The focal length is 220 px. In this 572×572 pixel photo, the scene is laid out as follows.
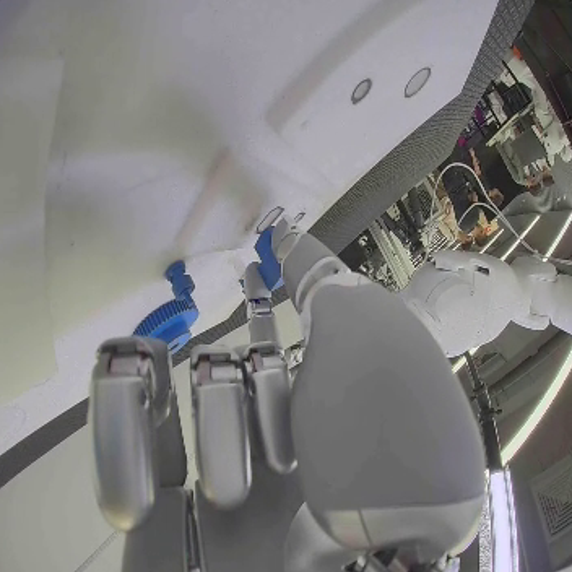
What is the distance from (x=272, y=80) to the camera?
72mm

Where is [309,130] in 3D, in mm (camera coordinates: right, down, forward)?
(11, -65, 104)

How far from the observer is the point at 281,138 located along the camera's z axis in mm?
100

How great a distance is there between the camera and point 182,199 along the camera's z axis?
9.3cm

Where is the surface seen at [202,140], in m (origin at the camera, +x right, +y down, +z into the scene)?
(-0.032, -0.045, 0.076)

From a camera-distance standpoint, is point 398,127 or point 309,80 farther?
point 398,127

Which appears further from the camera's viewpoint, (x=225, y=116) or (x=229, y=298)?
(x=229, y=298)

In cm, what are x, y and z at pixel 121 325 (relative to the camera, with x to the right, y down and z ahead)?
(-11.4, 1.8, 12.8)

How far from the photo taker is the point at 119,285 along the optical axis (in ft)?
0.33

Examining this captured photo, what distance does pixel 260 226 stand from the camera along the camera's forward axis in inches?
6.09

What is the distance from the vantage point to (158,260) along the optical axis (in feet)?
0.37

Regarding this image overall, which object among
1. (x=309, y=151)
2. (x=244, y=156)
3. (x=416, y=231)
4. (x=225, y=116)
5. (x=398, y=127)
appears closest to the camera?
(x=225, y=116)

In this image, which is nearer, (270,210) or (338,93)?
(338,93)

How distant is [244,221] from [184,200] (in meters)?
0.05

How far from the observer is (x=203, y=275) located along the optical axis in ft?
0.56

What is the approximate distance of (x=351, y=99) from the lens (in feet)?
0.32

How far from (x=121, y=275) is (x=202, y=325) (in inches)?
7.52

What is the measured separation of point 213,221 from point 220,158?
0.121ft

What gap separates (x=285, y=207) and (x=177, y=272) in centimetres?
7.9

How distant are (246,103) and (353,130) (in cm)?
8.0

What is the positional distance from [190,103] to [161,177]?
0.087 ft

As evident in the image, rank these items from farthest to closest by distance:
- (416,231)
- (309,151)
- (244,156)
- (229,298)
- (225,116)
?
(416,231) → (229,298) → (309,151) → (244,156) → (225,116)

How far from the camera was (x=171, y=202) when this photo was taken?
3.52 inches
